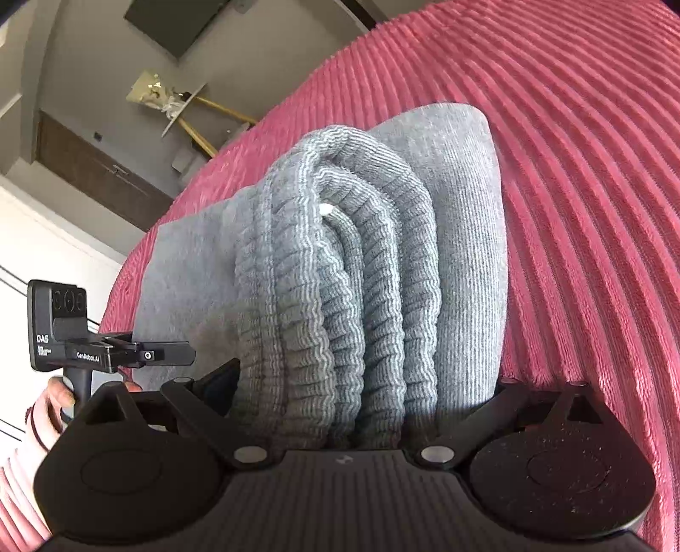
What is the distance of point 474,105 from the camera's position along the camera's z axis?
175 millimetres

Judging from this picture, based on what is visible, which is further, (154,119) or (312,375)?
(154,119)

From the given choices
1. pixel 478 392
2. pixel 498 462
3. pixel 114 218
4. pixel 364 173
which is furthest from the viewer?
pixel 114 218

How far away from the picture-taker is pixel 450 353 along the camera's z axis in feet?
0.307

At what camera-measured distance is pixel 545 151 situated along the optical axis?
0.420 feet

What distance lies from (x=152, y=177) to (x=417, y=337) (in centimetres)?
306.2

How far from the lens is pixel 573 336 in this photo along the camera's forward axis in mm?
94

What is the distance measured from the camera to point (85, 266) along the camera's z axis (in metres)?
1.409

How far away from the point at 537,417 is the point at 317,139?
0.379 feet

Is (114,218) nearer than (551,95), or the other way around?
(551,95)

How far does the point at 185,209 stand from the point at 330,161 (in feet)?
1.896

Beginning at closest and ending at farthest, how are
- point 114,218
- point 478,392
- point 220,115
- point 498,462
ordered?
point 498,462, point 478,392, point 220,115, point 114,218

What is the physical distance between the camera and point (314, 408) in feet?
0.280

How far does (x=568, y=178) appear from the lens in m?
0.114

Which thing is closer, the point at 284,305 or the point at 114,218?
the point at 284,305

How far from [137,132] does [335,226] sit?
2.745 metres

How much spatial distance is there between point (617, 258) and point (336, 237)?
0.358ft

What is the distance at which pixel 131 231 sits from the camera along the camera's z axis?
9.943 ft

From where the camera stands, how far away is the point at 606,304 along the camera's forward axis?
8.8cm

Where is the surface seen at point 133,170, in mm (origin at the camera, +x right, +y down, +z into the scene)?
(-1955, -1092, 2304)

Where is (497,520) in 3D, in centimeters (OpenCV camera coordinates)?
(2.5, 3.8, 3.8)

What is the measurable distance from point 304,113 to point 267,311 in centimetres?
35.9

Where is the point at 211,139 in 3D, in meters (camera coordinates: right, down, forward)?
(-0.970, -1.079, 1.959)
